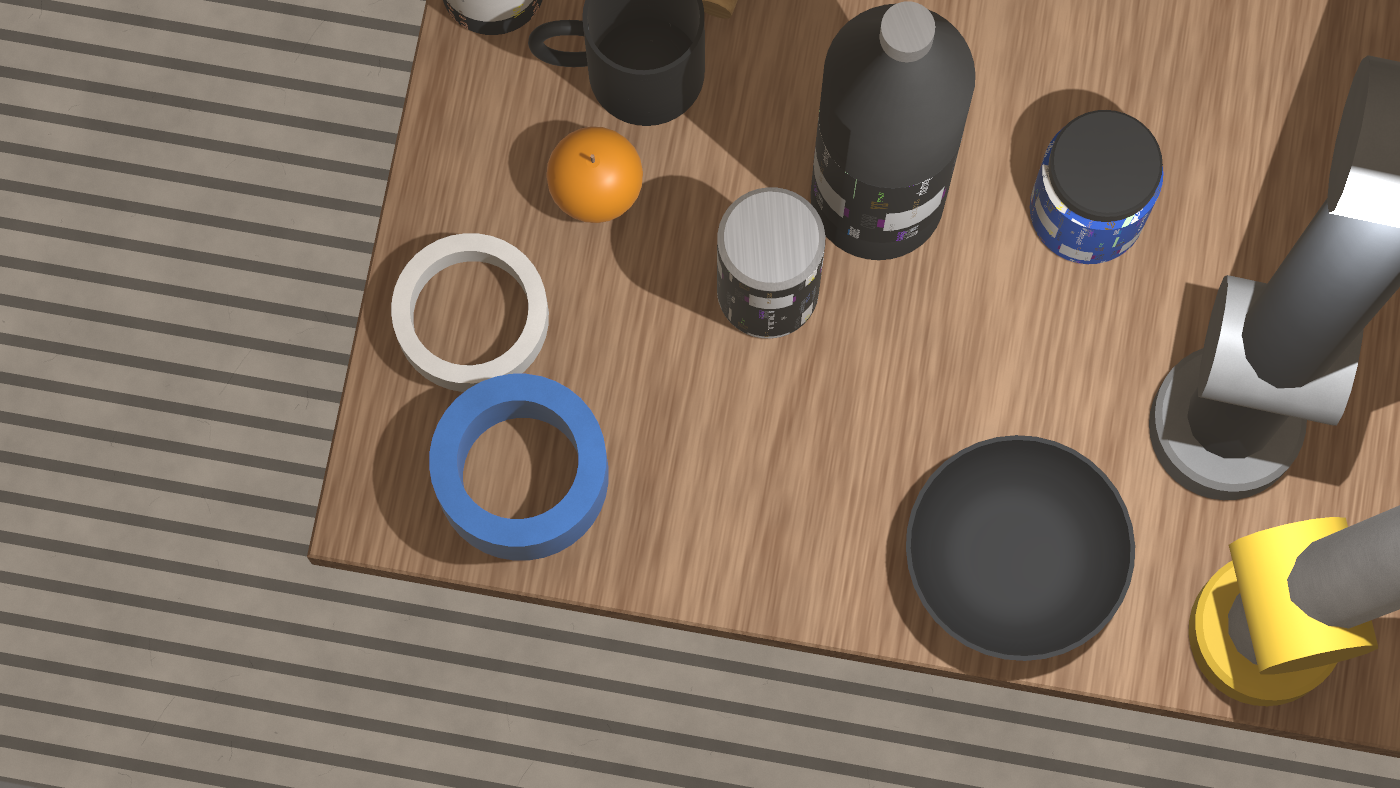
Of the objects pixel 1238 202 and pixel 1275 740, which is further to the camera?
pixel 1275 740

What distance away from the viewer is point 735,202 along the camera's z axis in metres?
1.84

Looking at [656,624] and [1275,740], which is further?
[1275,740]

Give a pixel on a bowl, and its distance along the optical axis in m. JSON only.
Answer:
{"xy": [1020, 548], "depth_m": 1.909}

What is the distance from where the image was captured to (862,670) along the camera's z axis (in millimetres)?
2530

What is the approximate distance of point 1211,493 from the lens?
190.3 centimetres

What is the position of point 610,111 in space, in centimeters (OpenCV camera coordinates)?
(-5.9, -18.5, 197.7)

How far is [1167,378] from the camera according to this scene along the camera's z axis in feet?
6.25

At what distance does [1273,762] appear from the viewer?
8.239 ft

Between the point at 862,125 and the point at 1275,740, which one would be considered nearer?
the point at 862,125

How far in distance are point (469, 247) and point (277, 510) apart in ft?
2.27

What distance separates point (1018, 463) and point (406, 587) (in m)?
0.79

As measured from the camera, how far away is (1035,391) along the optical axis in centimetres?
193.7

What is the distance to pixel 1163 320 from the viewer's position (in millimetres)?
1948

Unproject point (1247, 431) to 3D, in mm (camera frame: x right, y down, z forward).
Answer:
(330, 23, 1817)

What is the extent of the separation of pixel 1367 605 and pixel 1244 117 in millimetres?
417

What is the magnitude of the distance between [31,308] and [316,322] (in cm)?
24.7

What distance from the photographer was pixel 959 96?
5.667 ft
